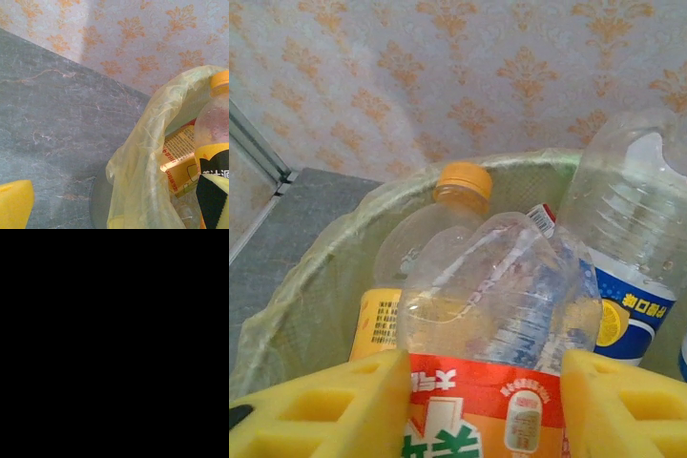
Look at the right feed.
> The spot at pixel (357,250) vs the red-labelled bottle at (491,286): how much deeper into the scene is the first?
0.107 metres
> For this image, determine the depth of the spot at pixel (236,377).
0.183 metres
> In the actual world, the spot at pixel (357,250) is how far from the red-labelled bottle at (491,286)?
0.126 metres
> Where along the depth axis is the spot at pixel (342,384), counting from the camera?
0.073 metres
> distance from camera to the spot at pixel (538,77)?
0.351 metres
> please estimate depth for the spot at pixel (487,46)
0.346 metres
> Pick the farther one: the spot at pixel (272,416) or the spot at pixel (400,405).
The spot at pixel (400,405)
